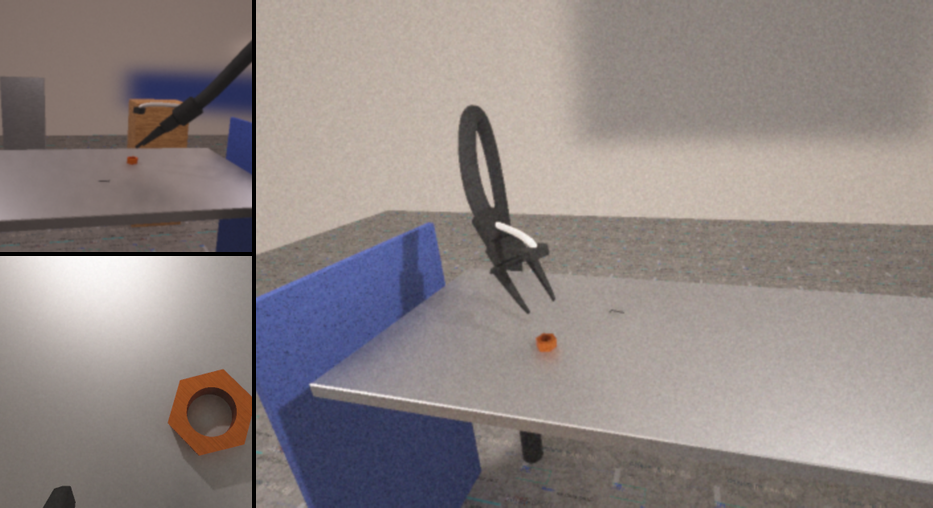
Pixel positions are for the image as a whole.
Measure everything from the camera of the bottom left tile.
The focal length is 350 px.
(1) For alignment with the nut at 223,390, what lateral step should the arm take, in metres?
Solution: Right: 0.028 m
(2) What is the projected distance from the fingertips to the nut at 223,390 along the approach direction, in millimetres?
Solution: Around 69 mm
